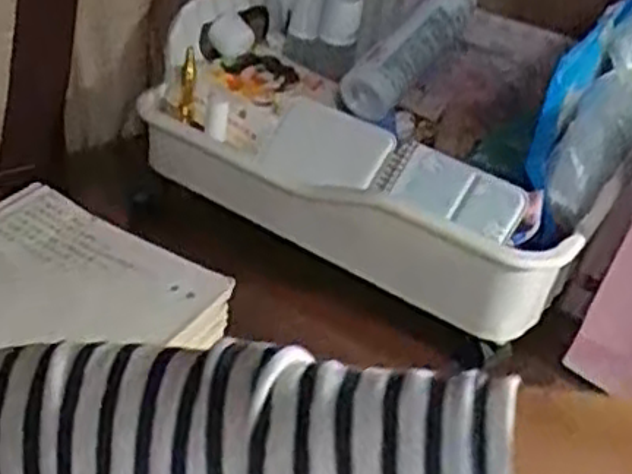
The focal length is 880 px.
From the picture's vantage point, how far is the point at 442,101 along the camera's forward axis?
0.796 meters

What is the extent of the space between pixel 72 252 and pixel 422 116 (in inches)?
13.52

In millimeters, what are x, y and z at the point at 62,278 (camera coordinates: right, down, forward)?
(-174, 28, 589)

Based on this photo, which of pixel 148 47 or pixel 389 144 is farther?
pixel 148 47

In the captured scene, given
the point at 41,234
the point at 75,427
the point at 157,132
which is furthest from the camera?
the point at 157,132

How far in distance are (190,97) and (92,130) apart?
179mm

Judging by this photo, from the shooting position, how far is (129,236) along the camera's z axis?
0.610m

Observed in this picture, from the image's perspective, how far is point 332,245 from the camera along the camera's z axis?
651 millimetres

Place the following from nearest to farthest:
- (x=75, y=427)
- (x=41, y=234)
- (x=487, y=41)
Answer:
(x=75, y=427) < (x=41, y=234) < (x=487, y=41)

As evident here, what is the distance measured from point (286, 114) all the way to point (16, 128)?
22.0 centimetres

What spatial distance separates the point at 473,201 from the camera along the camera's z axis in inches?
24.20

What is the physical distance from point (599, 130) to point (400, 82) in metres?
0.156

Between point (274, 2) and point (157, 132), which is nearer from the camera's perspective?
point (157, 132)

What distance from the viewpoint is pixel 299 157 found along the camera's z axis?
2.312 ft

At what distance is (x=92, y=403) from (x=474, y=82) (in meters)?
0.619

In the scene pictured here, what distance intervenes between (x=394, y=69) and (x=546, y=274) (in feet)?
0.678

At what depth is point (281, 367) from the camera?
25.0 centimetres

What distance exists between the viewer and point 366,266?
0.646 meters

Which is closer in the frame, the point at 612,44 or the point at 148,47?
the point at 612,44

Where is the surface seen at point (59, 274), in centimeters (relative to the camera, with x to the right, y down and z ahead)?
(-17.6, 2.5, 58.8)

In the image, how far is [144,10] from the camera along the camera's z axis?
2.596 ft

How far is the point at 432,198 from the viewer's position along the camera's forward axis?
0.625 metres

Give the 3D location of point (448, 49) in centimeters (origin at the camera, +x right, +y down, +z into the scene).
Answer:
(10.9, -15.7, 75.7)
